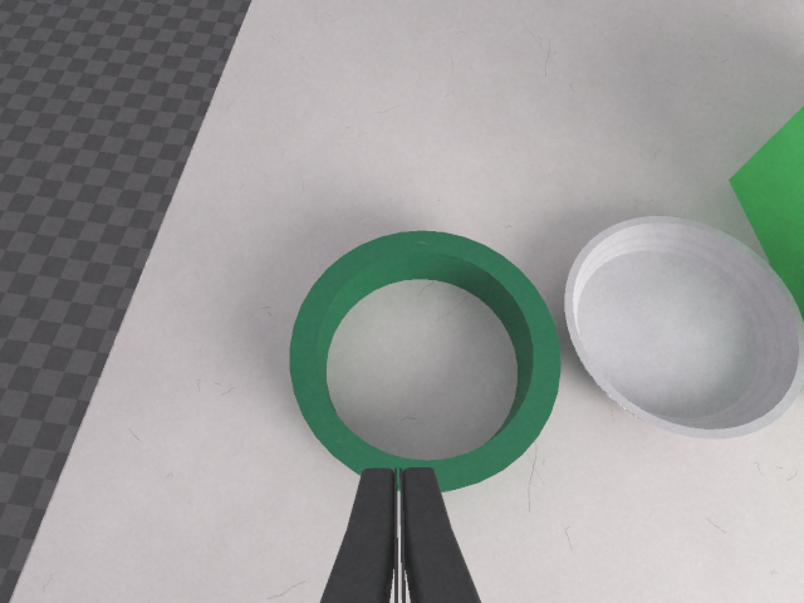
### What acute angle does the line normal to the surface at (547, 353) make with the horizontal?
90°

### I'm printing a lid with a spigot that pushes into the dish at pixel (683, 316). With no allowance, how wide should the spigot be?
84 millimeters

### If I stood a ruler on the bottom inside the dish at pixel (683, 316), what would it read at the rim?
13 millimeters

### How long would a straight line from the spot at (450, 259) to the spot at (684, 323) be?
100 millimeters

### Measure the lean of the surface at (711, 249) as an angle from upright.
25°

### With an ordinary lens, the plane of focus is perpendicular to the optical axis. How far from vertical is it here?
67°

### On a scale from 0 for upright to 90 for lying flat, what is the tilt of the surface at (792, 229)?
0°

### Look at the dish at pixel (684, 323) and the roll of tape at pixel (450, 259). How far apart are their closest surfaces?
8 millimeters

